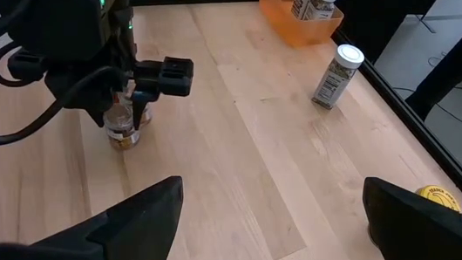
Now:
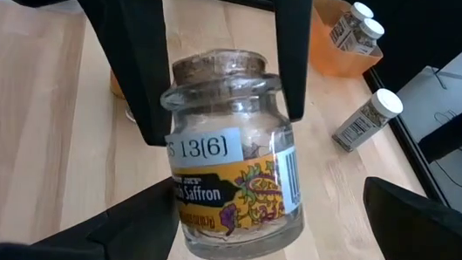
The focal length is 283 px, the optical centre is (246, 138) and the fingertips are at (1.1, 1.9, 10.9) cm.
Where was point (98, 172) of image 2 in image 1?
[113, 177]
